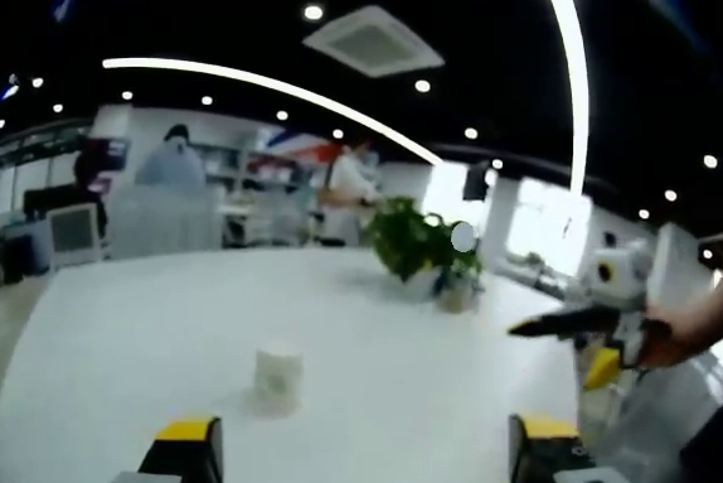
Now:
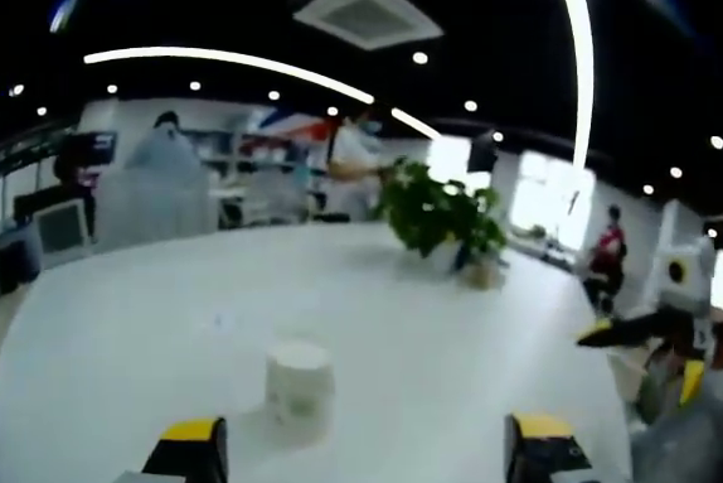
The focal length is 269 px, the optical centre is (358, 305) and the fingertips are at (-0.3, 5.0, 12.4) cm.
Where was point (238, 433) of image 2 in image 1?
[234, 431]
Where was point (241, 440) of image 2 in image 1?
[236, 438]
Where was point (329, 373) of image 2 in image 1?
[314, 381]
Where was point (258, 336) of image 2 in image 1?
[251, 343]
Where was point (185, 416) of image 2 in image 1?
[181, 416]
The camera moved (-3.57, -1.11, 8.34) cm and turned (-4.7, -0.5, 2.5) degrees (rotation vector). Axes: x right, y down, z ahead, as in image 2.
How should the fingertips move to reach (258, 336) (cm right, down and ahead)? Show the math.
In image 1: (251, 343)
Lens distortion: too large to triangulate
Depth: about 34.8 cm
Right of the camera: about -13.6 cm
Down from the camera: about 4.2 cm
From the fingertips = (right, down, depth) - fingertips = (-13.6, 4.2, 34.8) - (-0.3, 5.0, 12.4) = (-13.3, -0.8, 22.4) cm
If I closed now, would that point be between the fingertips? no
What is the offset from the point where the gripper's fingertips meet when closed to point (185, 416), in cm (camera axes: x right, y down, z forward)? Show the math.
In image 1: (181, 416)
Lens distortion: too large to triangulate
Depth: about 20.2 cm
Right of the camera: about -16.5 cm
Down from the camera: about 10.7 cm
From the fingertips = (right, down, depth) - fingertips = (-16.5, 10.7, 20.2) - (-0.3, 5.0, 12.4) = (-16.2, 5.7, 7.8) cm
If I closed now, would that point be between the fingertips? no
